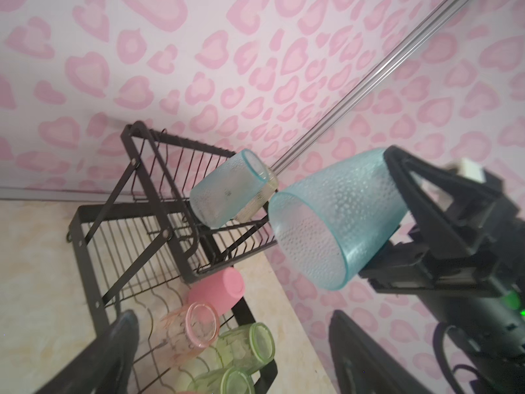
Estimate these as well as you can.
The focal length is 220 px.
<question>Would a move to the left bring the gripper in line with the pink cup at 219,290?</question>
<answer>yes</answer>
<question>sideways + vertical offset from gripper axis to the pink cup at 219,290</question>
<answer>0.8 inches left; 9.6 inches down</answer>
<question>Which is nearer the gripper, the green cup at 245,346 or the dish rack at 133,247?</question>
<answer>the green cup</answer>
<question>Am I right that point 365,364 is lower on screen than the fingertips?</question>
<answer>yes</answer>
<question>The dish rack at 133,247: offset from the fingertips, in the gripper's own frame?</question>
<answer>7.9 inches left; 8.1 inches down; 12.2 inches forward</answer>
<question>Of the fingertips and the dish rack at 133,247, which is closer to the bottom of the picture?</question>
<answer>the fingertips</answer>
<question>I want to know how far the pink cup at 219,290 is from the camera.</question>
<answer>16.3 inches</answer>
